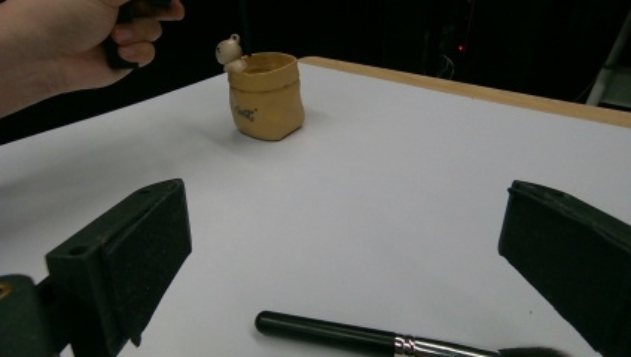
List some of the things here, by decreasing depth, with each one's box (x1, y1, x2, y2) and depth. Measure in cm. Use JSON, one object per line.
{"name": "yellow pot", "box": [228, 52, 305, 141], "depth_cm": 33.0}
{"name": "black makeup brush", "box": [254, 311, 568, 357], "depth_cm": 15.7}

